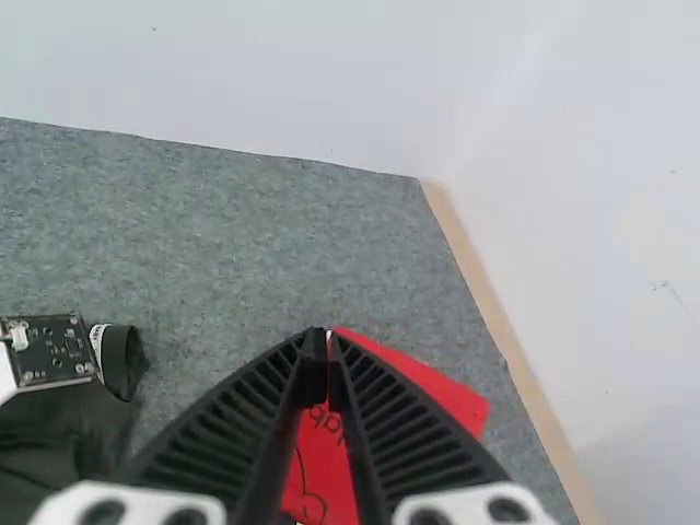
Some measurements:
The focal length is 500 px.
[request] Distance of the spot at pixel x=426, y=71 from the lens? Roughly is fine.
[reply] 55 cm
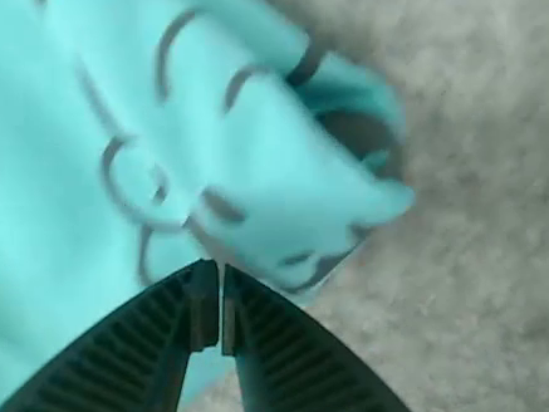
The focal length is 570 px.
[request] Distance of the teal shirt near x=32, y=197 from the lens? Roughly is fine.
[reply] 15 cm
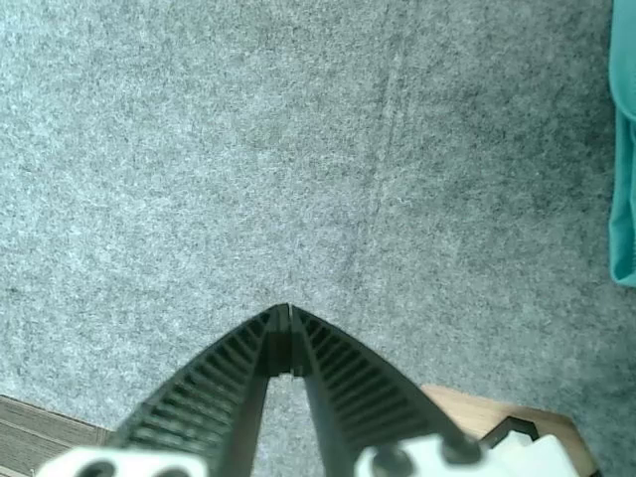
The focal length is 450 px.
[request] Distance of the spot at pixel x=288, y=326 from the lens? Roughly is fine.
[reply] 12 cm
